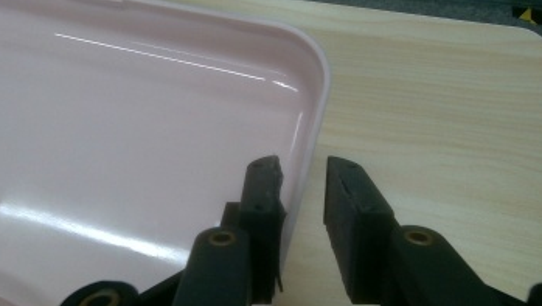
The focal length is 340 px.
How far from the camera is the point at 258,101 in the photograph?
174mm

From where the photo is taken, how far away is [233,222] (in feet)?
0.256

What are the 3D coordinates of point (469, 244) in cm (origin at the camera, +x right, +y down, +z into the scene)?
(12.1, 5.6, 20.2)

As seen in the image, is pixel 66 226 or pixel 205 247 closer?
pixel 205 247

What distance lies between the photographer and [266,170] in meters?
0.094

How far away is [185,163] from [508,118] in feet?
0.682

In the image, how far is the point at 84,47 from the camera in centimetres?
19.3

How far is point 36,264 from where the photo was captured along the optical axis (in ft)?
0.564

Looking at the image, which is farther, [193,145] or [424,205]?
[424,205]

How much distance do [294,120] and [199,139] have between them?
0.050 m

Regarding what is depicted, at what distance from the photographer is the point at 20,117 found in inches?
7.47

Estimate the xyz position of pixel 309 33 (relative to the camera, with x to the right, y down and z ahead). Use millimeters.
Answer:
(29, -88, 249)

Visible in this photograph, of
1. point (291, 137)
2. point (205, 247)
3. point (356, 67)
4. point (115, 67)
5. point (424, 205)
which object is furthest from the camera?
point (356, 67)

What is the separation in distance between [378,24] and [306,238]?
162mm

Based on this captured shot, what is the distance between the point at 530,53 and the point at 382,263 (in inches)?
9.43

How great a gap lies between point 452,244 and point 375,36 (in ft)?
0.492

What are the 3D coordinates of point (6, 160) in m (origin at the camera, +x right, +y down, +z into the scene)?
(-0.147, 0.004, 0.186)

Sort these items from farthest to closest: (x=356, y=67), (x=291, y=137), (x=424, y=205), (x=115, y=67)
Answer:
(x=356, y=67) → (x=424, y=205) → (x=115, y=67) → (x=291, y=137)

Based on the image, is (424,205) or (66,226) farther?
(424,205)

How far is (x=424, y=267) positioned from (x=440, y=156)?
0.586 feet

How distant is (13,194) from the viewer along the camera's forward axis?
0.597ft

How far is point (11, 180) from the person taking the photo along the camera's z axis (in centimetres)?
18.4

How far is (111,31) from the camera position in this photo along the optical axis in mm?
188
